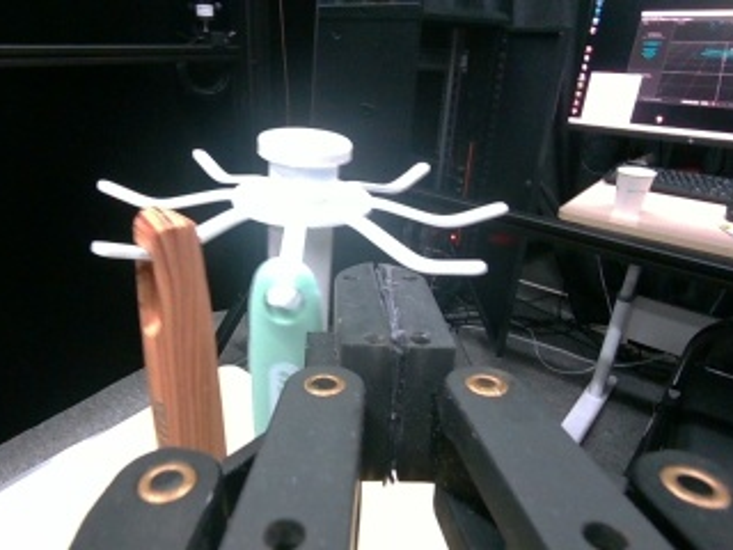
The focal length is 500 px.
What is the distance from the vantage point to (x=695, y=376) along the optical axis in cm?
95.3

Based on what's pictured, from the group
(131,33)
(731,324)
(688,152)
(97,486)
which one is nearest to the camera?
(97,486)

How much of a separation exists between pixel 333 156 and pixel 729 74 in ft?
4.873

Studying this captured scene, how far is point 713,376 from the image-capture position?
936 mm

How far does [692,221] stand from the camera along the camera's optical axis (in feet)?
3.671

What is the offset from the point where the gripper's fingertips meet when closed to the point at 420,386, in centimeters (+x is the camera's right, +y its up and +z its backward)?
(0.8, -1.2, 3.0)

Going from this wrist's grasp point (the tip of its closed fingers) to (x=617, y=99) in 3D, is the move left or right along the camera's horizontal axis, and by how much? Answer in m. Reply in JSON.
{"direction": "right", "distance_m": 0.678}

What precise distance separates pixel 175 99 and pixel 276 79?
0.967 ft

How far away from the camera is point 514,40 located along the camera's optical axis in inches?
68.51

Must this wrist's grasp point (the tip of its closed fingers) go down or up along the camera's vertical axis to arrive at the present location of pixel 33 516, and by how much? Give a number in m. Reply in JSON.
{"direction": "down", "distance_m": 0.246}

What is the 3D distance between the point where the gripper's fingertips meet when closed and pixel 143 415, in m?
0.628

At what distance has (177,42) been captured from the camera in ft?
4.274

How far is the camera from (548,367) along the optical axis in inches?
74.01

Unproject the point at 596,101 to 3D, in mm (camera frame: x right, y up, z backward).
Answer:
(637, 482, -1429)

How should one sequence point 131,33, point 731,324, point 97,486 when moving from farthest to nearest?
point 131,33 > point 731,324 > point 97,486

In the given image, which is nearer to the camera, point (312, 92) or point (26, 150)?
point (26, 150)

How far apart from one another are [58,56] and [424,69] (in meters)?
1.350

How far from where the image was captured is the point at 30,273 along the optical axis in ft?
3.881

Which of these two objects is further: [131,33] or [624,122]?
[624,122]

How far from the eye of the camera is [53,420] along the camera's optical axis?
4.463ft

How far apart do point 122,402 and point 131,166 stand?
703 millimetres

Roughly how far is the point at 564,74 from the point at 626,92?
197 mm

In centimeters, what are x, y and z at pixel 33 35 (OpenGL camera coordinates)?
(-72.1, 51.9, -101.9)

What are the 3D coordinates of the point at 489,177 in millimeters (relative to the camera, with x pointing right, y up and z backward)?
(465, 374, -1948)

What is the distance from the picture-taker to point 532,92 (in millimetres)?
1561

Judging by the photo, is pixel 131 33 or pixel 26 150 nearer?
pixel 26 150

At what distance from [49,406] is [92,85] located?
883mm
